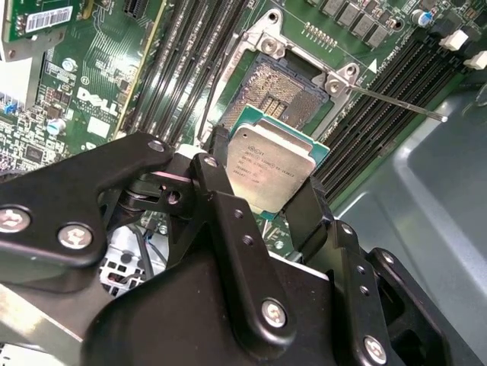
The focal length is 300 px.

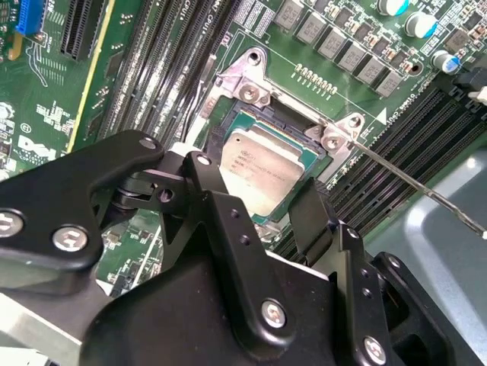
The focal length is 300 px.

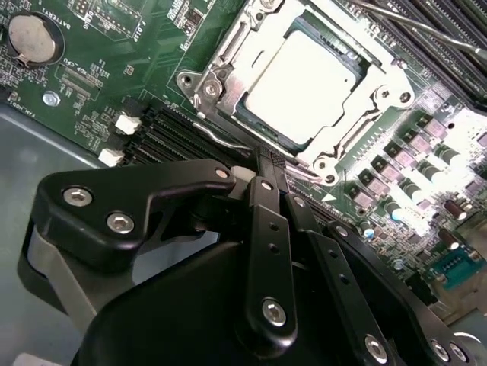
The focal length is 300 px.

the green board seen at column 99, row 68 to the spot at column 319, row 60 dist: 10 centimeters
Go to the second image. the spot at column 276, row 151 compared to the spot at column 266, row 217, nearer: the spot at column 276, row 151
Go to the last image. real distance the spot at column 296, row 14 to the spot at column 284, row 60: 2 centimeters
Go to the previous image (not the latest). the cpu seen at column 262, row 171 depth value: 15 centimeters
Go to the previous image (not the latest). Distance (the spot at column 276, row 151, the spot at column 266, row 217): 4 centimeters
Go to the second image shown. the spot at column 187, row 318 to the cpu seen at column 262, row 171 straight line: 10 centimeters
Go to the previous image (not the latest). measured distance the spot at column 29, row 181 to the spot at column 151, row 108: 8 centimeters
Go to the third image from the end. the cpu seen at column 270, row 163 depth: 15 centimeters
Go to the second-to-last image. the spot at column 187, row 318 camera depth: 6 centimeters
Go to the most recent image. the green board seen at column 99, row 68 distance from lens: 14 centimeters
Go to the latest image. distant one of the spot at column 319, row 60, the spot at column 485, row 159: the spot at column 485, row 159
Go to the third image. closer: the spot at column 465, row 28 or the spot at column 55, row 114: the spot at column 465, row 28
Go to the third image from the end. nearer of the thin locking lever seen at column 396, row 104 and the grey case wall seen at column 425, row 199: the thin locking lever
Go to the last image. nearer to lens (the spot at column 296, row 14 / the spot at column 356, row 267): the spot at column 356, row 267
